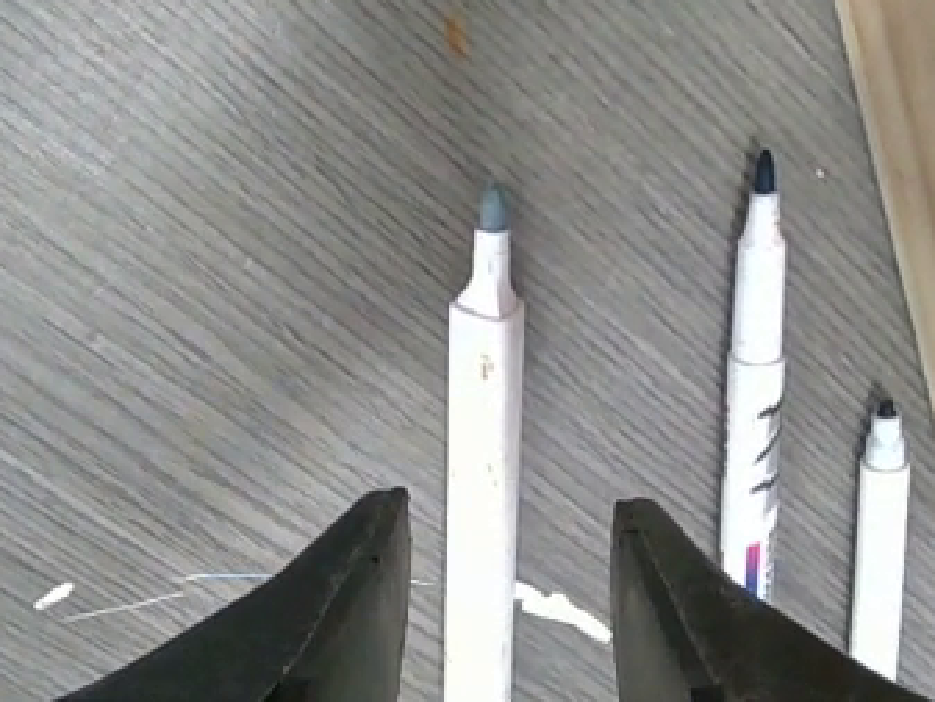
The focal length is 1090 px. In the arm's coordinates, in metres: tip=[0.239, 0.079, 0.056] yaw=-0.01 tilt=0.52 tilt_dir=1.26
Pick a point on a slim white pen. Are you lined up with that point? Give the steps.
Slim white pen: pixel (486, 312)
Going straight down, the gripper lands at: (472, 405)
Error right in the image ≈ 0.003 m
Error up in the image ≈ 0.017 m
Image right, in the arm's axes = (cos(yaw), sin(yaw)) = (cos(-0.01), sin(-0.01)) = (1.000, -0.010)
Image up, in the arm's axes = (-sin(yaw), cos(yaw)) = (0.010, 1.000)
Move = error right × image right + error up × image up = 0.003 × (1.000, -0.010) + 0.017 × (0.010, 1.000) = (0.003, 0.017) m
New position = tip + move = (0.239, 0.079) + (0.003, 0.017) = (0.242, 0.096) m
Length of the move = √(0.003² + 0.017²) = 0.017 m
Lined up (within 0.02 m)? 0.017 < 0.02, so yes
